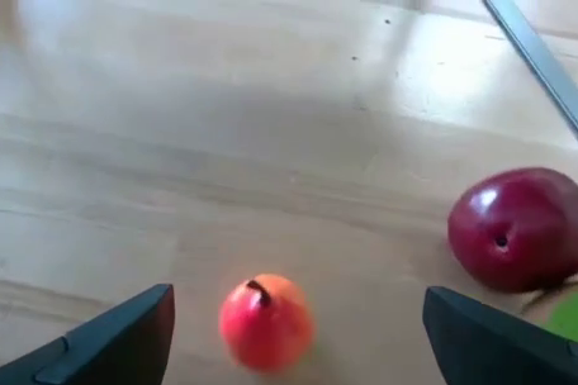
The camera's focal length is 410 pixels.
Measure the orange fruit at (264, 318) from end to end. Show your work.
True size ≈ 3.3 cm
Edges: (246, 281), (289, 367)
Size in the image = sqrt((289 - 246)^2 + (367 - 281)^2) = 96 px
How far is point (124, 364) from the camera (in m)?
0.075
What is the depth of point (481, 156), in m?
0.199
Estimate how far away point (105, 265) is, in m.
0.161
